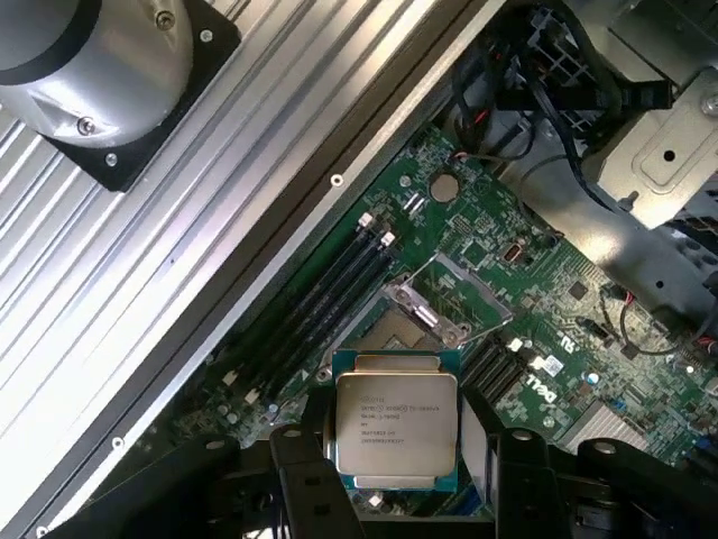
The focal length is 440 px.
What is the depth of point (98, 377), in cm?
36.1
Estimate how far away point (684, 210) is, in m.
0.29
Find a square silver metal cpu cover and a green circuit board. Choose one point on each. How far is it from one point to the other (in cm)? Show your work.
Square silver metal cpu cover: at (397, 416), depth ≈ 13.6 cm
Green circuit board: at (460, 241), depth ≈ 31.7 cm
Gap in the image plane ≈ 9.1 cm
Depth gap = 31.7 - 13.6 = 18.1 cm
Straight-line distance = √(gap in the image plane² + depth gap²) = √(9.1² + 18.1²) = 20.3 cm
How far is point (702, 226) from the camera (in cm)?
29.3
